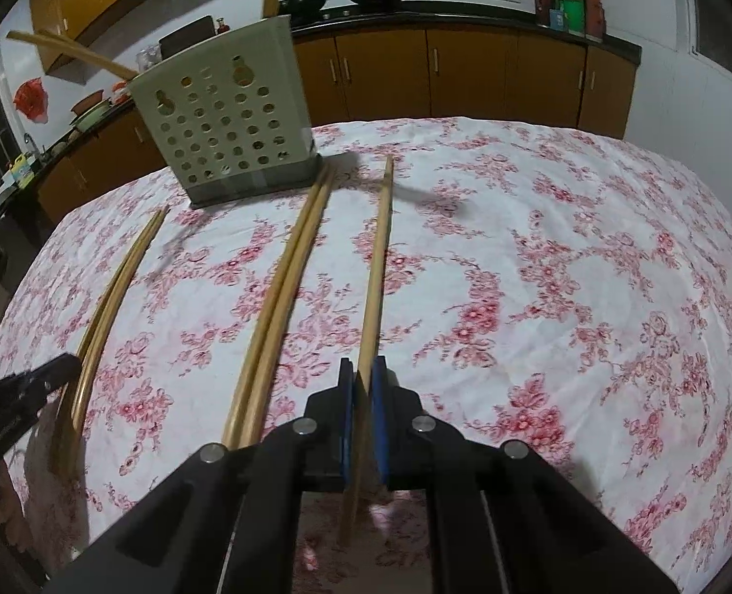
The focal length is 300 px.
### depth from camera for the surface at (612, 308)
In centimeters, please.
Somewhere near 13.1 centimeters.

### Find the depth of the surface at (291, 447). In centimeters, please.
That's 6.8 centimeters.

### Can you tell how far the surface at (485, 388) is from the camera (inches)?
4.8 inches or so.

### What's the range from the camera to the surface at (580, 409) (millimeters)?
Its depth is about 105 millimeters.

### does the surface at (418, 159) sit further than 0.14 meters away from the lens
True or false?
true

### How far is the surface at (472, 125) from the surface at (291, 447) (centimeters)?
My estimate is 35.3 centimeters.

